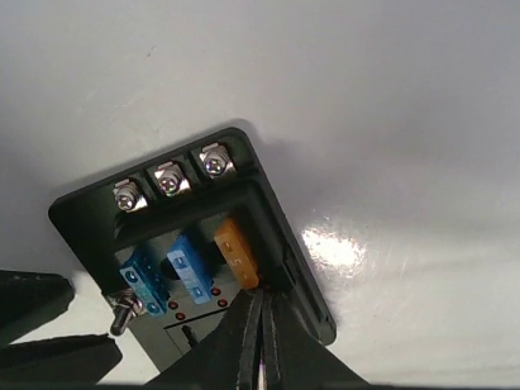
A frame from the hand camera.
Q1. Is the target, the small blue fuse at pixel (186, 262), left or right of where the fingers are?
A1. left

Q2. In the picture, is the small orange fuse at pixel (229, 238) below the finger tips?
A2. no

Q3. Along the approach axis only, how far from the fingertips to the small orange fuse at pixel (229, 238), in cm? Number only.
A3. 0.6

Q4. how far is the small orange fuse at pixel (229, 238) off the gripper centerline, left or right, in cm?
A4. 0.5 left

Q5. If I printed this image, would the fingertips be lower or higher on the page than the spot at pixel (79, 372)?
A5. higher

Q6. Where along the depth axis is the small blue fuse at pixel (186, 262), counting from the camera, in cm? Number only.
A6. 13.9

